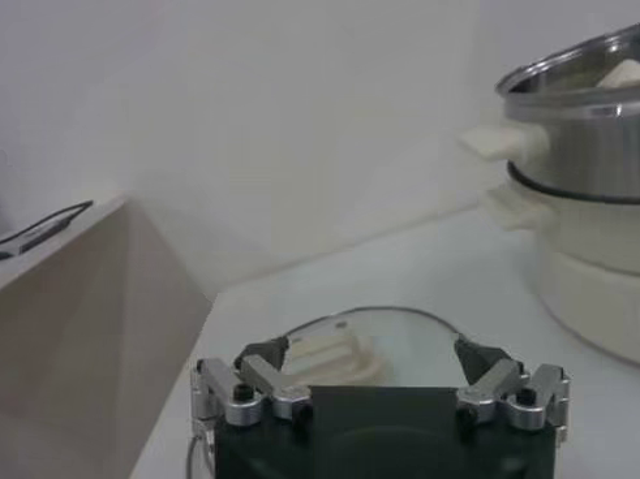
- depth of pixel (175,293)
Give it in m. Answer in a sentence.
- It's about 0.764 metres away.
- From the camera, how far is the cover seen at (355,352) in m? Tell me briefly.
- About 0.387 metres from the camera.
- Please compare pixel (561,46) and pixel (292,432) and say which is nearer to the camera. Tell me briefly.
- Pixel (292,432), by the look of it.
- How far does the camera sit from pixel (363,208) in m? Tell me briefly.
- About 0.693 metres.
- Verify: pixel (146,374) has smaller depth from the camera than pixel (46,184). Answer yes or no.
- No
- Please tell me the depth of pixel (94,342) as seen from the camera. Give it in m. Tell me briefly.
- Somewhere near 0.805 metres.
